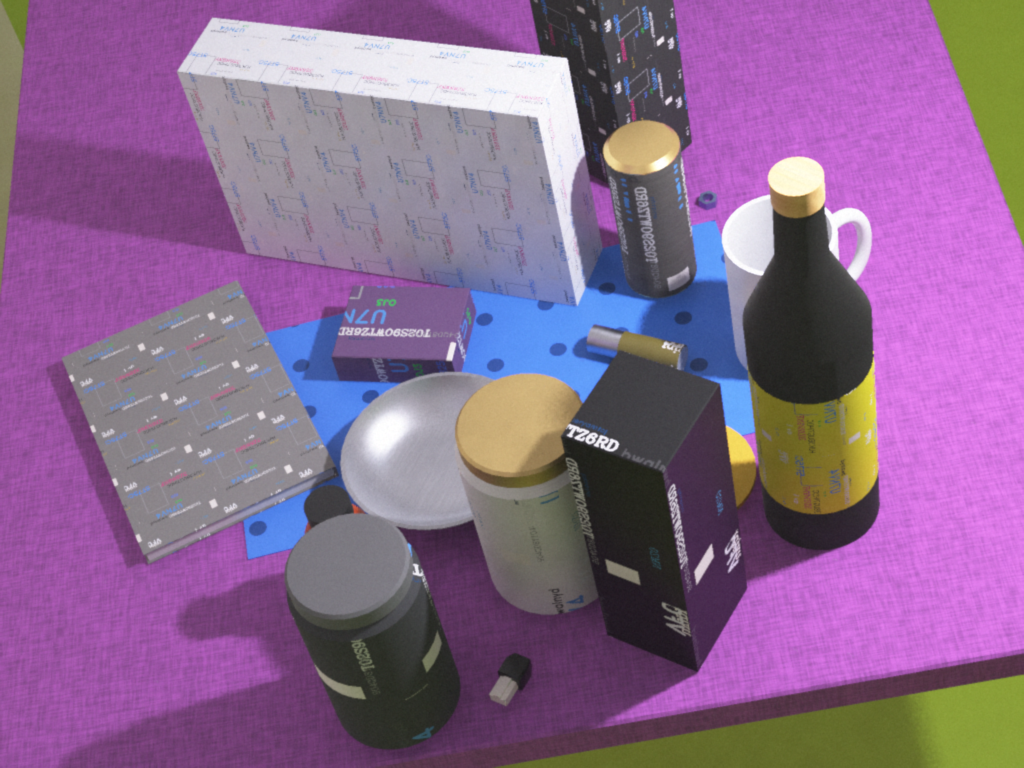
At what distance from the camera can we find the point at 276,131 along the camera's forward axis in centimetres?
141.6

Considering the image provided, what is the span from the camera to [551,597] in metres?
1.26

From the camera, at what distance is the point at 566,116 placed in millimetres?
1361

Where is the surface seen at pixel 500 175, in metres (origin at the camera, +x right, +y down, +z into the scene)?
(-0.008, -0.145, 1.367)

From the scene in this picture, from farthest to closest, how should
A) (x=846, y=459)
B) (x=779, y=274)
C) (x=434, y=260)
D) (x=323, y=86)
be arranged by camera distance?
(x=434, y=260) → (x=323, y=86) → (x=846, y=459) → (x=779, y=274)

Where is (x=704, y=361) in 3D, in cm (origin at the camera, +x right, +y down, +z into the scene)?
(13.6, -1.6, 139.7)

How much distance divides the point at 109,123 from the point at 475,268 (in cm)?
40.8

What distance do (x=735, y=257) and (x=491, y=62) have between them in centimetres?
21.4

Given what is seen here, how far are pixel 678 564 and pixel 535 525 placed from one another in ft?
0.33

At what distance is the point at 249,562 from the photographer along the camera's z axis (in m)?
1.35

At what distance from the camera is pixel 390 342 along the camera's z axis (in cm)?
142.0

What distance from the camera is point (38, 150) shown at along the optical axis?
5.479 feet

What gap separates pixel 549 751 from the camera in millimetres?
1239

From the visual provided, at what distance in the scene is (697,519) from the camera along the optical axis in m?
1.15

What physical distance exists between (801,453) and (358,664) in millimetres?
297

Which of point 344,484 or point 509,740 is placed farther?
point 344,484

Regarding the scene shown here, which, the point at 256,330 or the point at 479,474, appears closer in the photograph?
the point at 479,474
